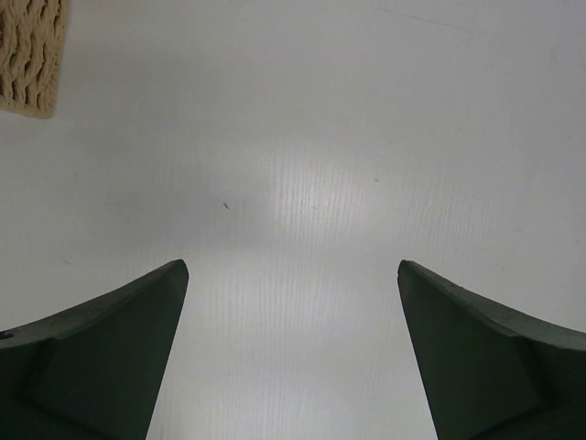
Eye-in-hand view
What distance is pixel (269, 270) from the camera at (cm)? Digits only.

31.3

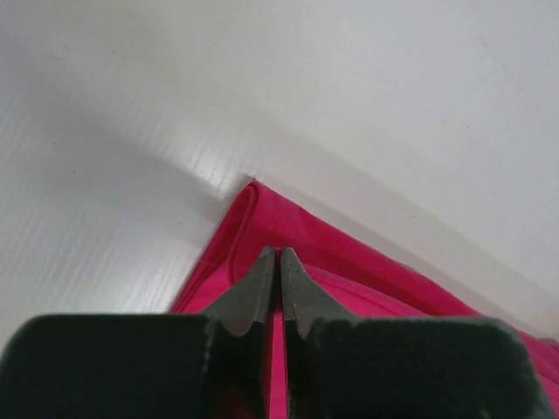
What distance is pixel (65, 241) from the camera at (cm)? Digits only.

18.0

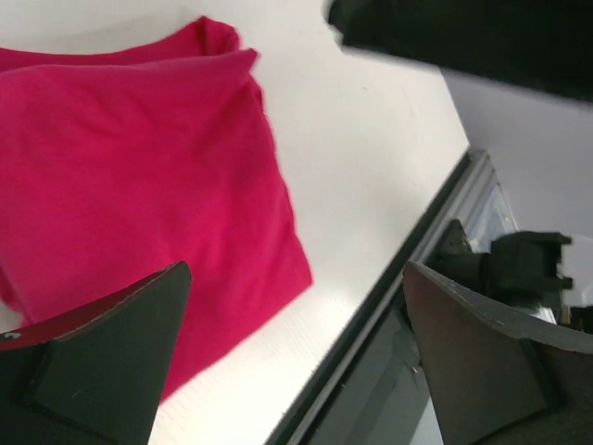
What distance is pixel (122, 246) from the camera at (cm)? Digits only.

21.3

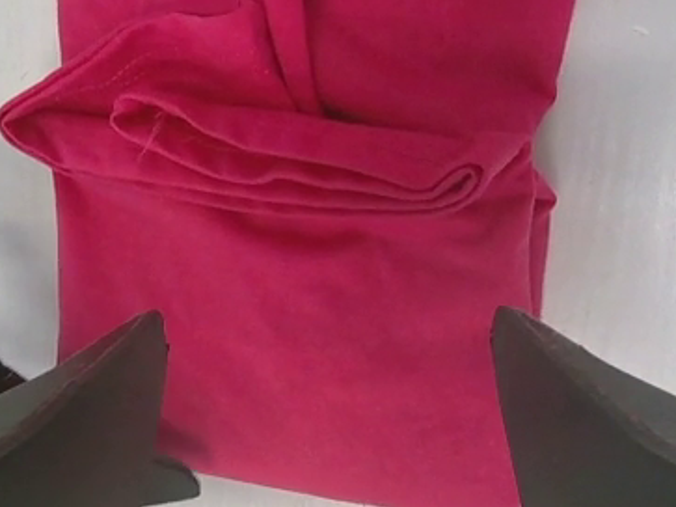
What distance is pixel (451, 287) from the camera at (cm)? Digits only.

24.6

